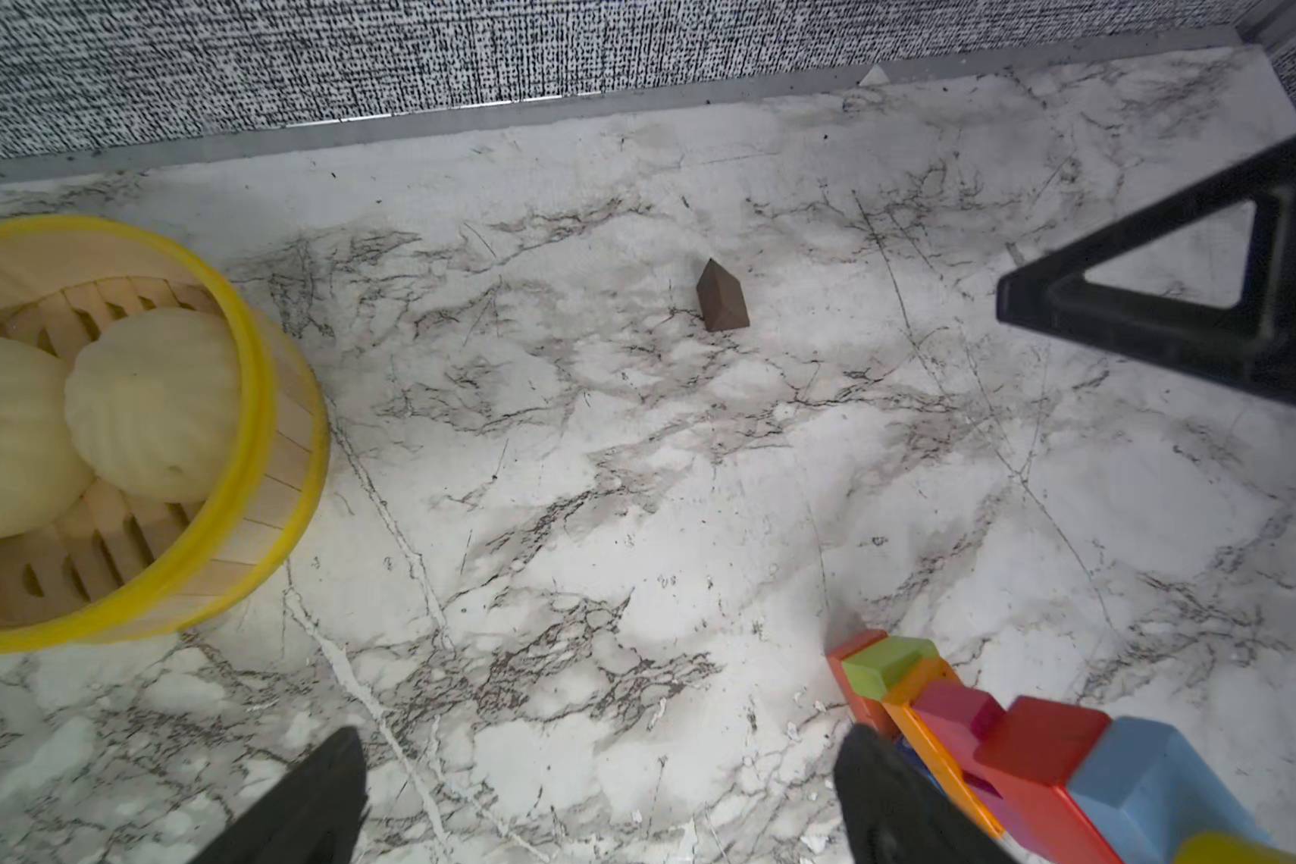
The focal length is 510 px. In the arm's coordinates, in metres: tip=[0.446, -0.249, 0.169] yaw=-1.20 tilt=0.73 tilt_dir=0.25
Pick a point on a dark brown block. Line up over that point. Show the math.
Dark brown block: pixel (720, 292)
Spot straight below the gripper: (555, 668)
Error right in the image ≈ 0.086 m
Error up in the image ≈ 0.182 m
Image right, in the arm's axes = (cos(yaw), sin(yaw)) = (cos(-1.20), sin(-1.20)) = (0.362, -0.932)
Image up, in the arm's axes = (-sin(yaw), cos(yaw)) = (0.932, 0.362)
Move = error right × image right + error up × image up = 0.086 × (0.362, -0.932) + 0.182 × (0.932, 0.362) = (0.201, -0.014) m
New position = tip + move = (0.446, -0.249) + (0.201, -0.014) = (0.647, -0.263) m
Length of the move = √(0.201² + (-0.014)²) = 0.201 m
Lined up to begin with (within 0.02 m)? 0.201 ≥ 0.02, so no
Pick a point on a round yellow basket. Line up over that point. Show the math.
Round yellow basket: pixel (78, 279)
Spot straight below the gripper: (555, 668)
Error right in the image ≈ -0.216 m
Error up in the image ≈ 0.161 m
Image right, in the arm's axes = (cos(yaw), sin(yaw)) = (cos(-1.20), sin(-1.20)) = (0.362, -0.932)
Image up, in the arm's axes = (-sin(yaw), cos(yaw)) = (0.932, 0.362)
Move = error right × image right + error up × image up = -0.216 × (0.362, -0.932) + 0.161 × (0.932, 0.362) = (0.072, 0.260) m
New position = tip + move = (0.446, -0.249) + (0.072, 0.260) = (0.518, 0.011) m
Length of the move = √(0.072² + 0.260²) = 0.270 m
Lined up to begin with (within 0.02 m)? 0.270 ≥ 0.02, so no
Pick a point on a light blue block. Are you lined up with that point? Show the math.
Light blue block: pixel (1144, 784)
Spot straight below the gripper: (555, 668)
Error right in the image ≈ 0.148 m
Error up in the image ≈ -0.017 m
Image right, in the arm's axes = (cos(yaw), sin(yaw)) = (cos(-1.20), sin(-1.20)) = (0.362, -0.932)
Image up, in the arm's axes = (-sin(yaw), cos(yaw)) = (0.932, 0.362)
Move = error right × image right + error up × image up = 0.148 × (0.362, -0.932) + (-0.017) × (0.932, 0.362) = (0.038, -0.144) m
New position = tip + move = (0.446, -0.249) + (0.038, -0.144) = (0.484, -0.393) m
Length of the move = √(0.038² + (-0.144)²) = 0.149 m
Lined up (within 0.02 m)? 0.149 ≥ 0.02, so no
